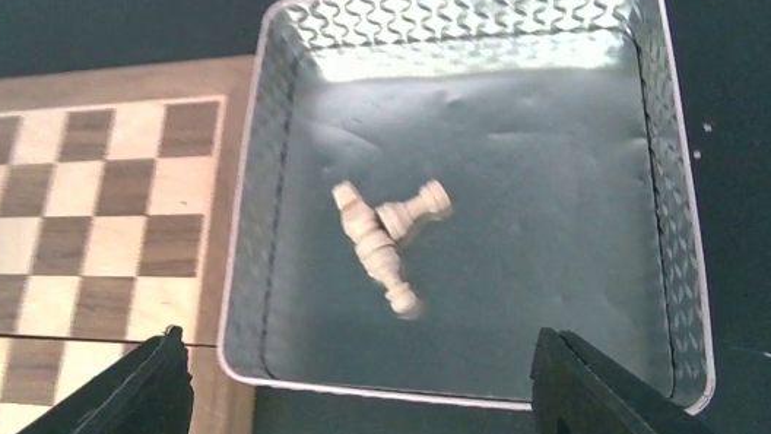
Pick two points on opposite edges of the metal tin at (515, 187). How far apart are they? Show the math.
True span ~ 17.2 cm
Endpoints: (239, 183), (692, 190)
Span in the image = sqrt((692 - 239)**2 + (190 - 183)**2) = 453 px
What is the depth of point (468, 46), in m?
0.286
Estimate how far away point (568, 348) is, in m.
0.081
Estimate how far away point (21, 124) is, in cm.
31.5
